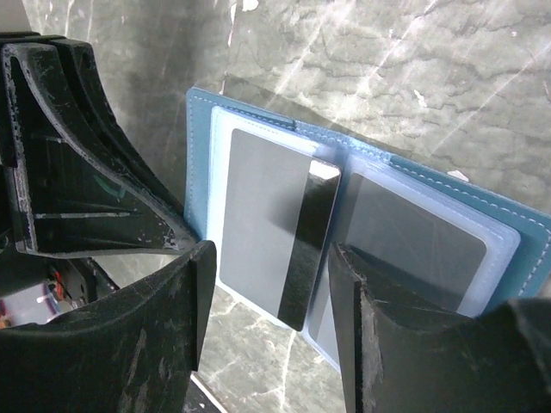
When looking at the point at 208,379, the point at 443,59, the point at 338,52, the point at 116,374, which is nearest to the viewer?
the point at 116,374

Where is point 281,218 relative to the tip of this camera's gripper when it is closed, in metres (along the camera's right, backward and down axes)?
(0.004, -0.015, -0.013)

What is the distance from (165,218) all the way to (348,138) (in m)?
0.108

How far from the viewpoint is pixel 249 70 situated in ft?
0.557

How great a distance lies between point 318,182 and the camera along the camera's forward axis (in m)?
0.146

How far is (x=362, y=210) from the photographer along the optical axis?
0.139 m

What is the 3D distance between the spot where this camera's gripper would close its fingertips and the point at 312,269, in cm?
2.2

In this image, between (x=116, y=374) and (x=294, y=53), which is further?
(x=294, y=53)

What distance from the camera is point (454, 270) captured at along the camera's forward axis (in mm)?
121

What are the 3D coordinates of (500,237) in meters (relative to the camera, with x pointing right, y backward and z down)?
(0.068, -0.109, 0.009)

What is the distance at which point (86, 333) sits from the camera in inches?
2.46

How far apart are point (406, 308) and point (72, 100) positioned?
170 mm

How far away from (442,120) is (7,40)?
17.1 cm

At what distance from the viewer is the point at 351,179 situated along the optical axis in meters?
0.140

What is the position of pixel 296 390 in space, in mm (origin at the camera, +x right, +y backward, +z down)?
(12, -211, 104)

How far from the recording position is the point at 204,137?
0.593ft

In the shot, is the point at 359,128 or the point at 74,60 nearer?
the point at 359,128

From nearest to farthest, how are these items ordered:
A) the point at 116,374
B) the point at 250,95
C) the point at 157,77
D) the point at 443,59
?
the point at 116,374, the point at 443,59, the point at 250,95, the point at 157,77

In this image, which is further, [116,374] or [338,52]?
[338,52]

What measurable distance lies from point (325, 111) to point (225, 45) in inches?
2.48

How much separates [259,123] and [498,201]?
0.094 m

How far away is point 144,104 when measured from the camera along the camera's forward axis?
0.233 m

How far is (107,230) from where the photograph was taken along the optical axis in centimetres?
20.2

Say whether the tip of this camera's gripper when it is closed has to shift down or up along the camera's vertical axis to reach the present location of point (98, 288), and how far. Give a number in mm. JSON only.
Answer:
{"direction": "down", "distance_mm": 63}

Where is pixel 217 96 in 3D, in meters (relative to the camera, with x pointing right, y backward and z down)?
(-0.027, -0.172, -0.050)

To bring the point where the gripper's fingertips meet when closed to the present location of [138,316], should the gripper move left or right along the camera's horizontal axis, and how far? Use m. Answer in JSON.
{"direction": "left", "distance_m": 0.027}

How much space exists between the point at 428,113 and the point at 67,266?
1.253 ft
